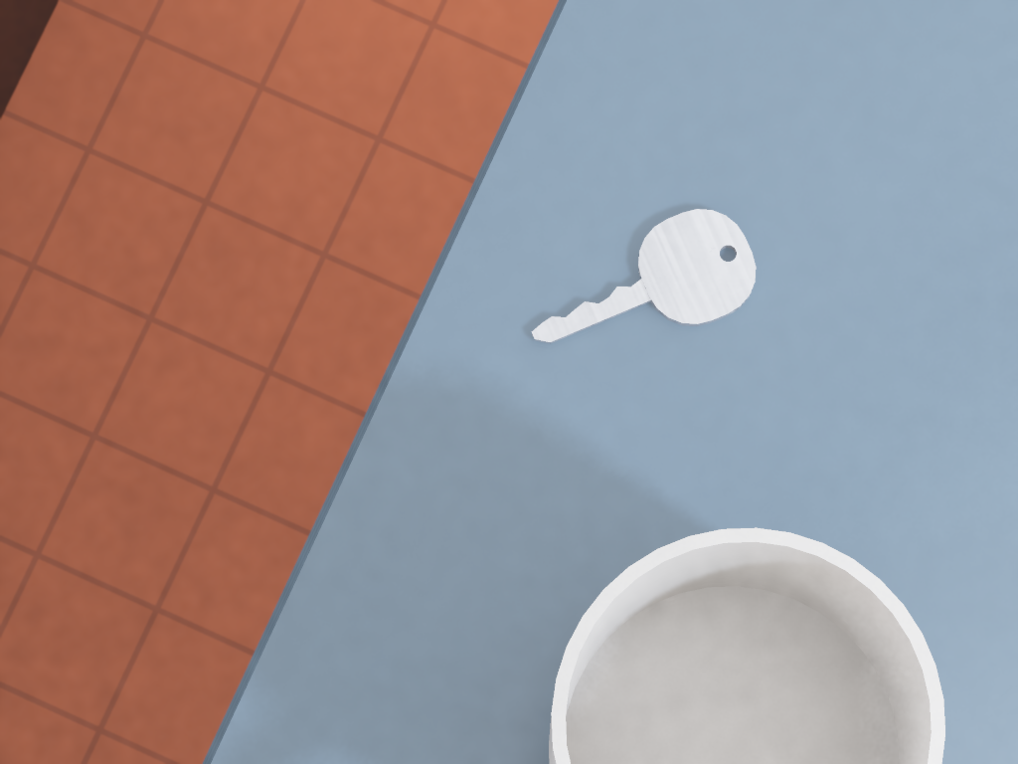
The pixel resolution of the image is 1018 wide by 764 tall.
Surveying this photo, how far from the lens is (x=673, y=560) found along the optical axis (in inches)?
33.62

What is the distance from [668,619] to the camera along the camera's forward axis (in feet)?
3.015

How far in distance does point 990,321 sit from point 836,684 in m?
0.094

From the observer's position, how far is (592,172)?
3.092 feet

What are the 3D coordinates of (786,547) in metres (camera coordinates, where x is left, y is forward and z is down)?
(-0.059, 0.851, 0.035)

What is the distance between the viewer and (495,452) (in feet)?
3.052

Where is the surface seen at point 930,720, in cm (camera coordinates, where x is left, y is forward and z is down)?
(-8.9, 84.4, 7.1)

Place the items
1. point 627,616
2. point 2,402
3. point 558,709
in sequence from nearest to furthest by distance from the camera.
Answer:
1. point 558,709
2. point 627,616
3. point 2,402

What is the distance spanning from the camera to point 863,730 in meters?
0.914

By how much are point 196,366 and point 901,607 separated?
0.851 m

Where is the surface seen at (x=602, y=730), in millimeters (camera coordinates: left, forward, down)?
(-21, 914, 80)

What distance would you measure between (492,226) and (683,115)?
5.2cm

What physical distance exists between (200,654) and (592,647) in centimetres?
77.1

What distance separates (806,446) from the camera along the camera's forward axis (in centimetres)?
93.0

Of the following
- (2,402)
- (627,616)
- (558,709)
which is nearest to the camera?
(558,709)

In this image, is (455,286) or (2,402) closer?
(455,286)

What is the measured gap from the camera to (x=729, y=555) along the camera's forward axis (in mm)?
869

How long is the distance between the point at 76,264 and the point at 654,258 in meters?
0.772

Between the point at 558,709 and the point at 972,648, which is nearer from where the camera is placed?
the point at 558,709

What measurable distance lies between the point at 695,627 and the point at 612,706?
0.087 feet

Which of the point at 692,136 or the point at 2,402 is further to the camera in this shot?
the point at 2,402

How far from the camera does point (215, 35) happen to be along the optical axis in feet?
5.560

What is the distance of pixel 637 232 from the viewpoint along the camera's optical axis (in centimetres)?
94.0
